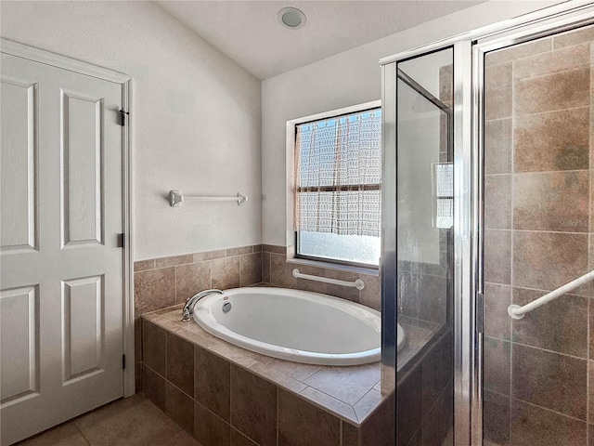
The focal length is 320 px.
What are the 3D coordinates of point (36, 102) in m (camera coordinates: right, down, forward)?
(-1.36, -0.63, 1.69)

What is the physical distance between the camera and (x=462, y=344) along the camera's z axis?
130 cm

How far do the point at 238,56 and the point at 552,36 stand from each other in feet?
7.01

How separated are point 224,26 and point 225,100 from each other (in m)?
0.53

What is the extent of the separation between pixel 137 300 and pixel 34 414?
0.74m

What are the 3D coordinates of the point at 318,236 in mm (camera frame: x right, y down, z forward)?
(188, 116, 2775)

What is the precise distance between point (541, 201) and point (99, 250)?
239 cm

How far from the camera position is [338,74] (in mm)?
2426

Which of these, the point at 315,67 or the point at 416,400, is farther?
the point at 315,67

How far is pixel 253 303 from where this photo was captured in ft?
8.34

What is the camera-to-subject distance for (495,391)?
1.47 meters

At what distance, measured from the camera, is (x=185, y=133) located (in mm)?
2367

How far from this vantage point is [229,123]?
270 centimetres

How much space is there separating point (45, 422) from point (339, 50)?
2954 mm

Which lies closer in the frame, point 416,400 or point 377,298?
point 416,400

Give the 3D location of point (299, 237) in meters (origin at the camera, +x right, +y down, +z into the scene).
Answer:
(0.02, 0.13, 2.90)

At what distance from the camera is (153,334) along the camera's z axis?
2021mm

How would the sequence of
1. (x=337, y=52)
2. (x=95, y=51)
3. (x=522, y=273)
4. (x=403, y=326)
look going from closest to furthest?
(x=403, y=326) < (x=522, y=273) < (x=95, y=51) < (x=337, y=52)

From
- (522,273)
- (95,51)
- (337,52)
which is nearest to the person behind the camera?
(522,273)

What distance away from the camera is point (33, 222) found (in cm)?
170

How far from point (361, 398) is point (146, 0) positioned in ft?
8.63

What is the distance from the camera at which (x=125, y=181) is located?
2.03 m

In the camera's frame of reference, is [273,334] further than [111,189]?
Yes
